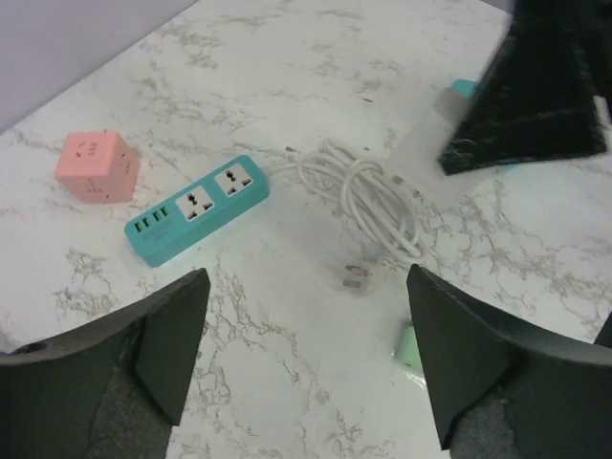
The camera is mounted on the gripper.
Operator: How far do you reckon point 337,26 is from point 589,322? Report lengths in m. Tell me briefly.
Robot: Roughly 0.508 m.
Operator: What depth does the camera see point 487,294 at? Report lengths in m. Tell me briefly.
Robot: 0.385 m, roughly.
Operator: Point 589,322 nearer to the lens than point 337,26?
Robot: yes
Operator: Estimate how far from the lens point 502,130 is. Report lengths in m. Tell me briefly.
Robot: I'd say 0.187 m.
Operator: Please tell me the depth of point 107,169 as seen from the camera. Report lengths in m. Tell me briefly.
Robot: I'd estimate 0.396 m.
